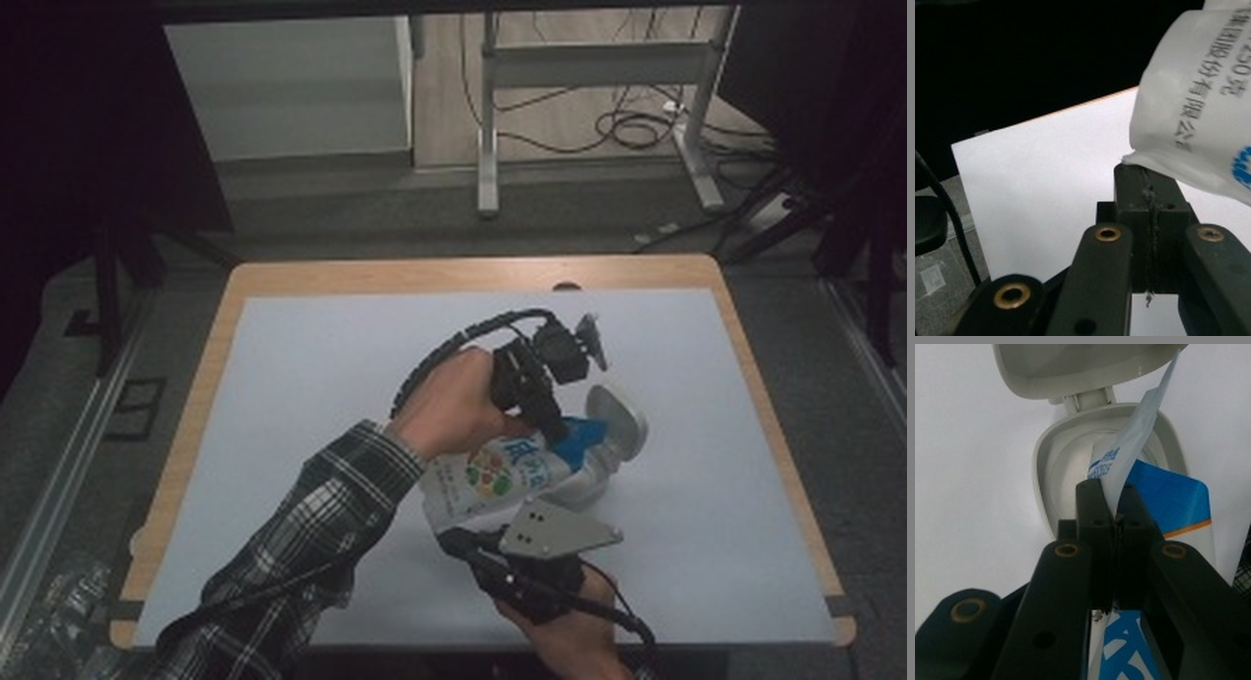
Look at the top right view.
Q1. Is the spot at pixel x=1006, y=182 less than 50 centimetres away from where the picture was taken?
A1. yes

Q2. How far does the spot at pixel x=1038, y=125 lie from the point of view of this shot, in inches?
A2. 16.2 inches

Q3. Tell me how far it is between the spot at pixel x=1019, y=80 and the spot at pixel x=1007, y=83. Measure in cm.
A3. 3.5 centimetres

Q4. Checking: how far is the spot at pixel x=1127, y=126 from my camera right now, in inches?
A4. 15.1 inches

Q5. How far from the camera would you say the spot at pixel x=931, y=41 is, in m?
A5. 0.832 metres

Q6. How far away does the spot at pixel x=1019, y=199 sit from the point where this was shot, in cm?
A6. 29.8 centimetres

